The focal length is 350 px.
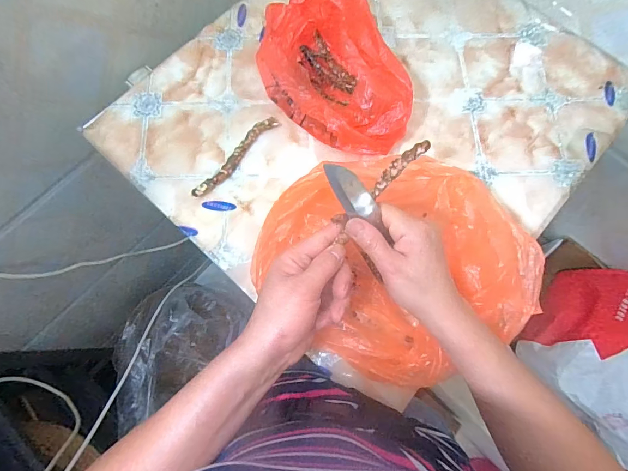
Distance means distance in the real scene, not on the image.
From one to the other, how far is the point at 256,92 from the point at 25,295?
0.622m

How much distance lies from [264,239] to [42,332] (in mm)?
724

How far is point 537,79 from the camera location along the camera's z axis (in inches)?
18.42

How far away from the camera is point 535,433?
26.8 cm

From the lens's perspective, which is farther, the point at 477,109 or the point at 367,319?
the point at 477,109

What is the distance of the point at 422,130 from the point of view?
0.449 m

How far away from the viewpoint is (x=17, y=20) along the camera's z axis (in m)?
0.375

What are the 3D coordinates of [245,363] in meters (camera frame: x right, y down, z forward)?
(-0.052, 0.097, 0.269)

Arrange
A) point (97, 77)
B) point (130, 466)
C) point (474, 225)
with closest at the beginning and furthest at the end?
point (130, 466) < point (474, 225) < point (97, 77)

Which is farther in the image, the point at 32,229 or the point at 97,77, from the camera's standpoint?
the point at 32,229

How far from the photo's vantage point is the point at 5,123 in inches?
16.82

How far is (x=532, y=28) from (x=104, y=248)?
2.759 ft

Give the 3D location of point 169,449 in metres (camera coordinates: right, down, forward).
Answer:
(-0.106, 0.156, 0.259)

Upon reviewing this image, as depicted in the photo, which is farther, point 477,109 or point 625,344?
point 625,344

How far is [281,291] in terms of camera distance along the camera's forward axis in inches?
10.86

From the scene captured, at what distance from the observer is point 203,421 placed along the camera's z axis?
26.7 cm

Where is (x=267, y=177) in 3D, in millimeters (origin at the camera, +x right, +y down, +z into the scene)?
(-56, -71, 431)

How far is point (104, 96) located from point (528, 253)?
56.9cm

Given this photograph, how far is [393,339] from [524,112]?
33.7 cm

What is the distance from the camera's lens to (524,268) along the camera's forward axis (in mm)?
346

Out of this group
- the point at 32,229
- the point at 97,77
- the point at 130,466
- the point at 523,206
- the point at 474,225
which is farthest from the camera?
the point at 32,229

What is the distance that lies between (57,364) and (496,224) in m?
0.974

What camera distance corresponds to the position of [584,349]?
599 millimetres
